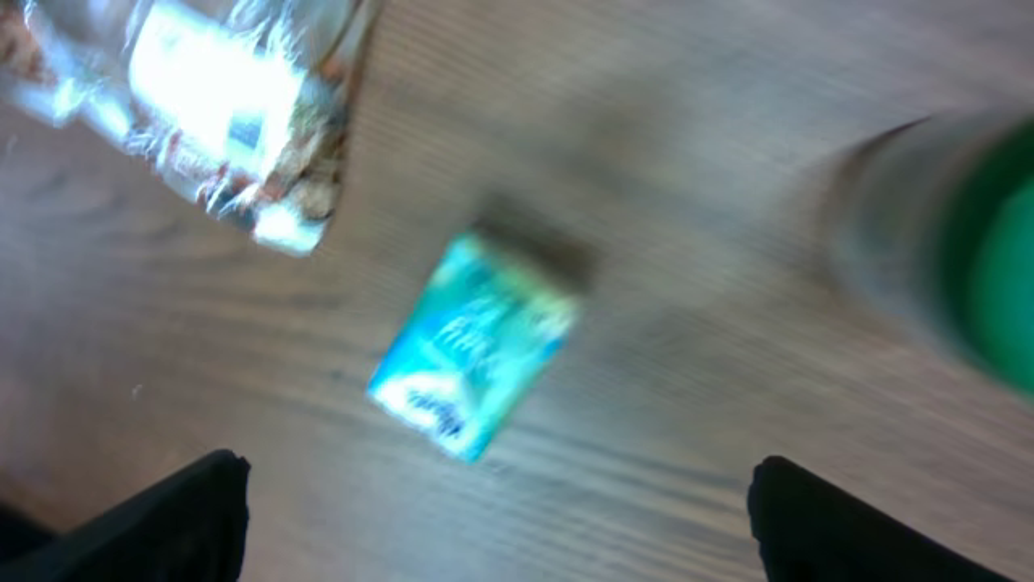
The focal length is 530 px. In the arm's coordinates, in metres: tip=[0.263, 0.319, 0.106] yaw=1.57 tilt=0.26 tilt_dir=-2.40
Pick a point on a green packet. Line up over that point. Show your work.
Green packet: at (479, 340)
Going straight down, the gripper lands at: (559, 333)
Error right in the image ≈ -0.028 m
Error up in the image ≈ -0.004 m
Image right, in the arm's axes = (cos(yaw), sin(yaw)) = (cos(1.57), sin(1.57)) = (0.001, 1.000)
Image up, in the arm's axes = (-sin(yaw), cos(yaw)) = (-1.000, 0.001)
Move = error right × image right + error up × image up = -0.028 × (0.001, 1.000) + (-0.004) × (-1.000, 0.001) = (0.004, -0.028) m
Goal = tip + move = (0.263, 0.319) + (0.004, -0.028) = (0.267, 0.291) m
Distance to move = √(0.004² + (-0.028)²) = 0.028 m
Lined up before the move (within 0.02 m)? 0.028 ≥ 0.02, so no
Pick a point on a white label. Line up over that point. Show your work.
White label: at (220, 86)
Going straight down, the gripper lands at: (559, 333)
Error right in the image ≈ -0.112 m
Error up in the image ≈ 0.081 m
Image right, in the arm's axes = (cos(yaw), sin(yaw)) = (cos(1.57), sin(1.57)) = (0.001, 1.000)
Image up, in the arm's axes = (-sin(yaw), cos(yaw)) = (-1.000, 0.001)
Move = error right × image right + error up × image up = -0.112 × (0.001, 1.000) + 0.081 × (-1.000, 0.001) = (-0.081, -0.112) m
Goal = tip + move = (0.263, 0.319) + (-0.081, -0.112) = (0.182, 0.207) m
Distance to move = √((-0.081)² + (-0.112)²) = 0.138 m
Lined up before the move (within 0.02 m)? 0.138 ≥ 0.02, so no
